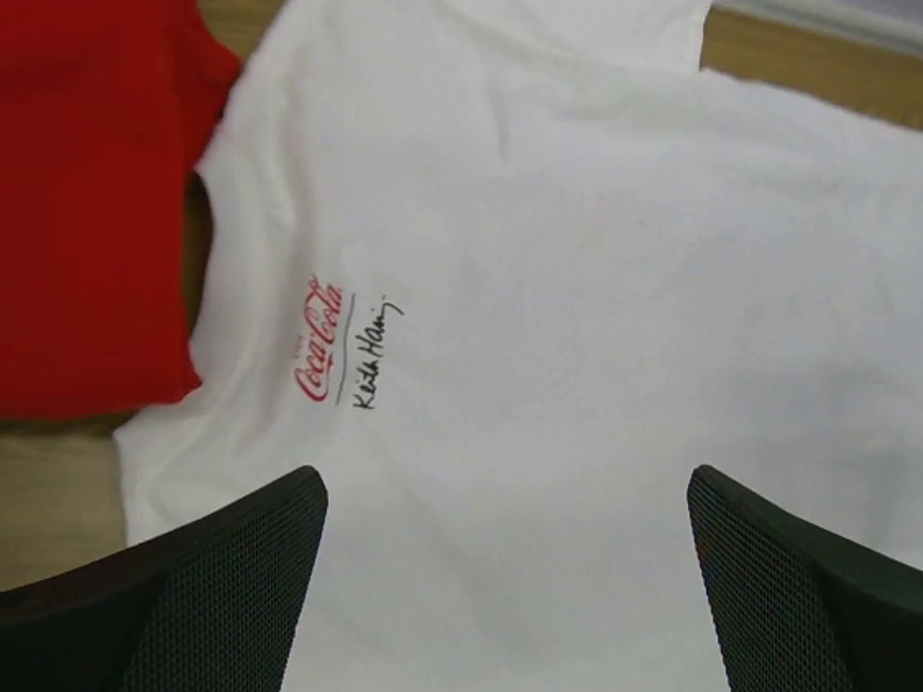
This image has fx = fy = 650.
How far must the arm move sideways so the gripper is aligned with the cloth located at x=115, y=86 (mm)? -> My estimate is 149 mm left.
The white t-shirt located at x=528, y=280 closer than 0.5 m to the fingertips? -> yes
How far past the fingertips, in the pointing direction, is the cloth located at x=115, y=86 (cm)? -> 16.3 cm more.
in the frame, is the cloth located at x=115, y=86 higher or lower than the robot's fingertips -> The cloth located at x=115, y=86 is higher in the frame.
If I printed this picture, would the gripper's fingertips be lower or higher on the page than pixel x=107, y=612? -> The gripper's fingertips are higher in the picture.
